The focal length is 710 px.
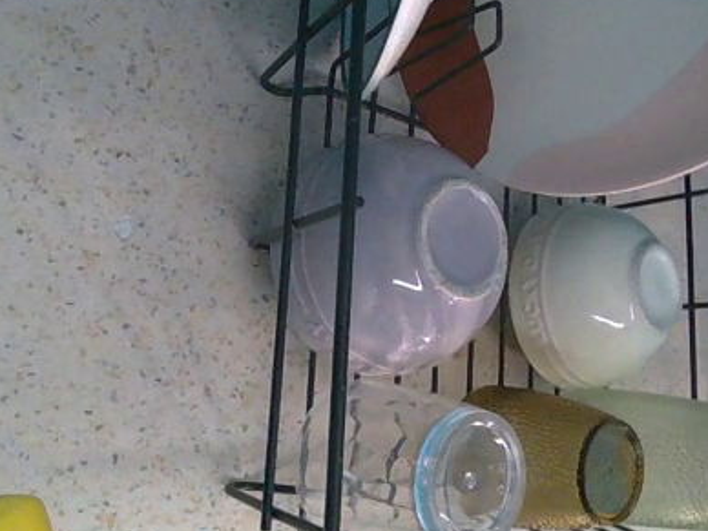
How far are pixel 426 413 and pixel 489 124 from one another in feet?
0.505

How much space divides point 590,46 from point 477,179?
88mm

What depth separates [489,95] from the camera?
35.7 cm

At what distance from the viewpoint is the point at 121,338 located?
0.300 meters

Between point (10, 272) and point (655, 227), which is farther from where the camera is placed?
point (655, 227)

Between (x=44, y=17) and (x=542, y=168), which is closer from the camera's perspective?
(x=44, y=17)

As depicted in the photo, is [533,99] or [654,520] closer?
[533,99]

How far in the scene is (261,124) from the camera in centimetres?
35.3

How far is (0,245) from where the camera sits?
0.912ft

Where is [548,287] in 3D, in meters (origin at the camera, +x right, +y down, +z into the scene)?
(0.108, 0.012, 0.387)

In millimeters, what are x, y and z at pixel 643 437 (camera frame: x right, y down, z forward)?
(158, 93, 376)

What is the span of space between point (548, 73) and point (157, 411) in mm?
239

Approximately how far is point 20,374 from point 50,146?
0.091 metres

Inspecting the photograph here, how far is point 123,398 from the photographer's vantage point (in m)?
0.298

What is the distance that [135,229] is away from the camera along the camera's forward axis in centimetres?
31.0

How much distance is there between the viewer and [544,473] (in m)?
0.321

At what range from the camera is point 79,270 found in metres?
0.294
